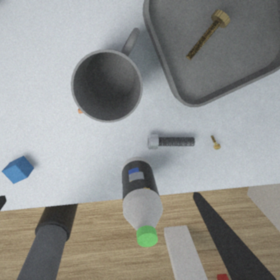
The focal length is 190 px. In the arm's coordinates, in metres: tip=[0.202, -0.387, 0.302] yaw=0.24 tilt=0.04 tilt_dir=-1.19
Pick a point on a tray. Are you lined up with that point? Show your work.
Tray: at (227, 50)
Where the gripper would land: (112, 90)
Error right in the image ≈ 0.199 m
Error up in the image ≈ 0.066 m
Image right, in the arm's axes = (cos(yaw), sin(yaw)) = (cos(0.24), sin(0.24)) = (0.971, 0.238)
Image up, in the arm's axes = (-sin(yaw), cos(yaw)) = (-0.238, 0.971)
Move = error right · image right + error up · image up = 0.199 · (0.971, 0.238) + 0.066 · (-0.238, 0.971) = (0.178, 0.111) m
Target = tip + move = (0.202, -0.387) + (0.178, 0.111) = (0.380, -0.276) m
Distance to move = √(0.178² + 0.111²) = 0.210 m
Lined up (within 0.02 m)? 0.210 ≥ 0.02, so no
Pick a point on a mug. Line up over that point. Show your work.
Mug: at (108, 83)
Where the gripper would land: (112, 90)
Error right in the image ≈ -0.007 m
Error up in the image ≈ 0.012 m
Image right, in the arm's axes = (cos(yaw), sin(yaw)) = (cos(0.24), sin(0.24)) = (0.971, 0.238)
Image up, in the arm's axes = (-sin(yaw), cos(yaw)) = (-0.238, 0.971)
Move = error right · image right + error up · image up = -0.007 · (0.971, 0.238) + 0.012 · (-0.238, 0.971) = (-0.010, 0.010) m
Target = tip + move = (0.202, -0.387) + (-0.010, 0.010) = (0.192, -0.377) m
Distance to move = √((-0.010)² + 0.010²) = 0.014 m
Lined up before moving (within 0.02 m)? 0.014 < 0.02, so yes
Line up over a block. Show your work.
Block: at (18, 170)
Where the gripper would land: (112, 90)
Error right in the image ≈ -0.191 m
Error up in the image ≈ -0.151 m
Image right, in the arm's axes = (cos(yaw), sin(yaw)) = (cos(0.24), sin(0.24)) = (0.971, 0.238)
Image up, in the arm's axes = (-sin(yaw), cos(yaw)) = (-0.238, 0.971)
Move = error right · image right + error up · image up = -0.191 · (0.971, 0.238) + (-0.151) · (-0.238, 0.971) = (-0.150, -0.192) m
Target = tip + move = (0.202, -0.387) + (-0.150, -0.192) = (0.052, -0.579) m
Distance to move = √((-0.150)² + (-0.192)²) = 0.244 m
Lined up before moving (within 0.02 m)? 0.244 ≥ 0.02, so no
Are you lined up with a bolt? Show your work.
Bolt: at (168, 141)
Where the gripper would land: (112, 90)
Error right in the image ≈ 0.111 m
Error up in the image ≈ -0.098 m
Image right, in the arm's axes = (cos(yaw), sin(yaw)) = (cos(0.24), sin(0.24)) = (0.971, 0.238)
Image up, in the arm's axes = (-sin(yaw), cos(yaw)) = (-0.238, 0.971)
Move = error right · image right + error up · image up = 0.111 · (0.971, 0.238) + (-0.098) · (-0.238, 0.971) = (0.131, -0.069) m
Target = tip + move = (0.202, -0.387) + (0.131, -0.069) = (0.333, -0.456) m
Distance to move = √(0.131² + (-0.069)²) = 0.148 m
Lined up (within 0.02 m)? 0.148 ≥ 0.02, so no
